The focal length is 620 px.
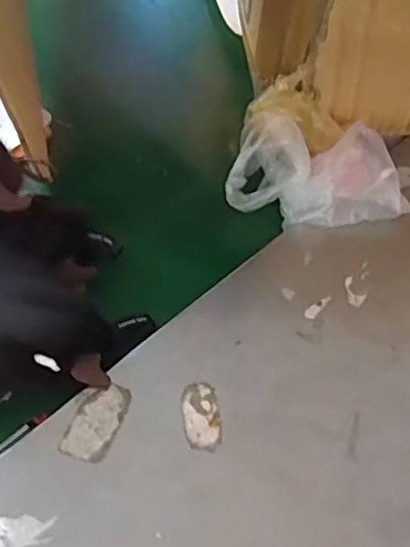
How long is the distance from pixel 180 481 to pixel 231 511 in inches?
1.32

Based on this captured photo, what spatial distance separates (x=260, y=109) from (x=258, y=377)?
0.19 meters

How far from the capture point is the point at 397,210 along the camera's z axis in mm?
450

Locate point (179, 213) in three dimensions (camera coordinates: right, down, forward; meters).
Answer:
(-0.021, -0.048, 0.510)

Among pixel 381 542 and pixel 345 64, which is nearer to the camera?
pixel 381 542

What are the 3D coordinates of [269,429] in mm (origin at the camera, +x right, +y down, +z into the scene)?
(39, 94, 370)

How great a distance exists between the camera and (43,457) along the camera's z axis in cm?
35.8

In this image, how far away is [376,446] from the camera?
36.5 cm

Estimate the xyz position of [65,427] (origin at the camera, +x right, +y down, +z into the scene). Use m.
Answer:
(-0.082, 0.091, 0.369)

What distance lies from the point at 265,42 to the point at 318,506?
0.32m

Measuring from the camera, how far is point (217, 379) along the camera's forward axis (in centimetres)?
38.7

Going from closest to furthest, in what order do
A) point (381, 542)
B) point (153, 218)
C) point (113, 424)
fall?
point (381, 542) → point (113, 424) → point (153, 218)

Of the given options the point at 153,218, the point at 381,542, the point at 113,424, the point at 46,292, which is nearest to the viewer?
the point at 381,542

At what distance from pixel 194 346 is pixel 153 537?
119 millimetres

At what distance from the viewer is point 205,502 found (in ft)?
1.14

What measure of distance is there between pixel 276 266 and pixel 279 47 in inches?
6.11

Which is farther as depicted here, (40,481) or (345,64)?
(345,64)

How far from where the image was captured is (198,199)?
518 millimetres

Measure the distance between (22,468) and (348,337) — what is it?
0.22m

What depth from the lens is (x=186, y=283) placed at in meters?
0.49

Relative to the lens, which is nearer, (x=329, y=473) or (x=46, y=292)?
(x=329, y=473)

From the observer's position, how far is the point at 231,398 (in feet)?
1.25

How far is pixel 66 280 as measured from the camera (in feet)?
1.41
